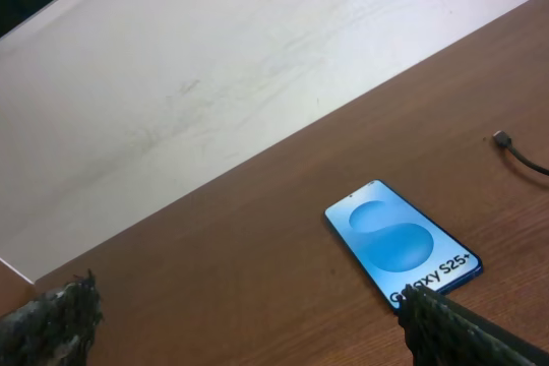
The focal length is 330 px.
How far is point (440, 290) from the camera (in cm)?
24.4
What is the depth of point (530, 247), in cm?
24.1
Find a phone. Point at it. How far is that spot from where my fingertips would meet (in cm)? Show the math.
Where the fingertips would meet: pixel (252, 300), depth: about 9.5 cm
Phone: pixel (408, 252), depth: about 28.3 cm
Forward = object depth - fingertip depth = 28.3 - 9.5 = 18.8 cm
Right of the fingertips: about 13.2 cm
Down from the fingertips: about 2.6 cm
Distance = sqrt(forward^2 + right^2 + down^2) = sqrt(18.8^2 + 13.2^2 + 2.6^2) = 23.1 cm
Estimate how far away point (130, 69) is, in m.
0.55
